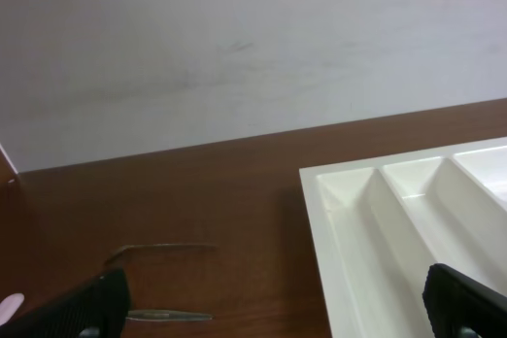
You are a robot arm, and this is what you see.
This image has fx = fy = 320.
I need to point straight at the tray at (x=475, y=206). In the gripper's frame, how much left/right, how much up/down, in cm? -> 21 cm to the right, 11 cm down
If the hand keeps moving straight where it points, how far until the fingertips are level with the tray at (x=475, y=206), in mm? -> about 212 mm
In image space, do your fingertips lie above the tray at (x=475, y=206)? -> no
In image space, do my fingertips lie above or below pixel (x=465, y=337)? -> above
